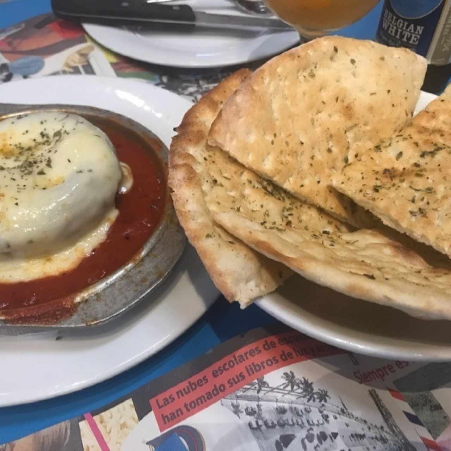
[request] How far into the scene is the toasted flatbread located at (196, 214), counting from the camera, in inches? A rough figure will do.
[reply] 16 in
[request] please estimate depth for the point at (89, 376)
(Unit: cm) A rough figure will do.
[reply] 43 cm
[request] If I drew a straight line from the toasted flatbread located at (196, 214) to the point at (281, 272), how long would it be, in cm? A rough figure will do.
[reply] 6 cm
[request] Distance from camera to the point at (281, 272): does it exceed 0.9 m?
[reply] no
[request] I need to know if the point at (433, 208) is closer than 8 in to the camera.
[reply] no
